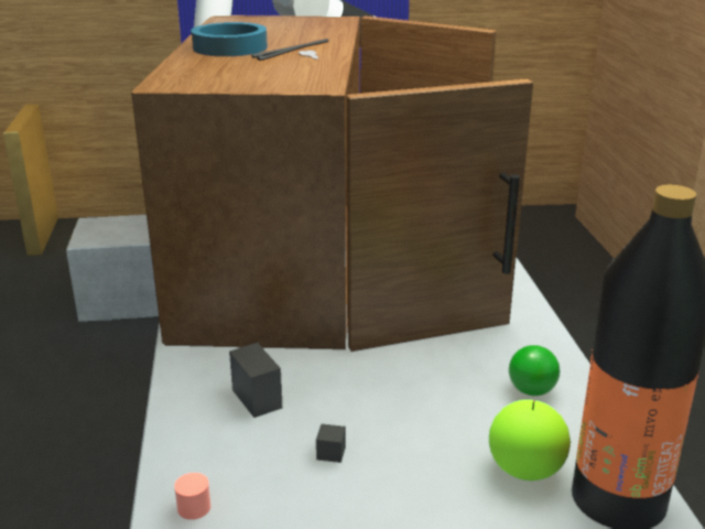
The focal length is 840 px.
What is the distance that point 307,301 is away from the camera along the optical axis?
3.260 feet

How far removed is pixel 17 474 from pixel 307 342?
1.417m

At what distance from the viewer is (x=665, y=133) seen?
2.737 meters

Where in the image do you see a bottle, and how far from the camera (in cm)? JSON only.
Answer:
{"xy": [642, 369], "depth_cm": 67.8}

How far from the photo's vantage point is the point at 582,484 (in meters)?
0.767

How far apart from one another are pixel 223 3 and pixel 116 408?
4.558 feet

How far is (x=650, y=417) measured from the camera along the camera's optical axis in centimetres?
69.6

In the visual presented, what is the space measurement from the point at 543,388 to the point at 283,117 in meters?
0.406

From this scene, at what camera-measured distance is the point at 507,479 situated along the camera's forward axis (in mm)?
814

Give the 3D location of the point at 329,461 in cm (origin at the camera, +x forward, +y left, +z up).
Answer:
(83.8, 2.3, -19.7)

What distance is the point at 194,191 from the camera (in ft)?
3.071

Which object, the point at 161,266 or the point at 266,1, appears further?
the point at 266,1

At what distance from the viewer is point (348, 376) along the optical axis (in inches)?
38.27

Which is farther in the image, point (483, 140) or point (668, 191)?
point (483, 140)

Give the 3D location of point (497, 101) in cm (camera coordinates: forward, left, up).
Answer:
(92.6, -16.0, 18.0)

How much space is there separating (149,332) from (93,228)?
40.3 centimetres

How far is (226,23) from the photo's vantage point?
1.102 meters

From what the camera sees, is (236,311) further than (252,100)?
Yes

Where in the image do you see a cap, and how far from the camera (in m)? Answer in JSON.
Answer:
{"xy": [193, 496], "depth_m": 0.755}

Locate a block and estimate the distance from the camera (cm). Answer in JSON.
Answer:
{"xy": [256, 379], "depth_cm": 88.2}
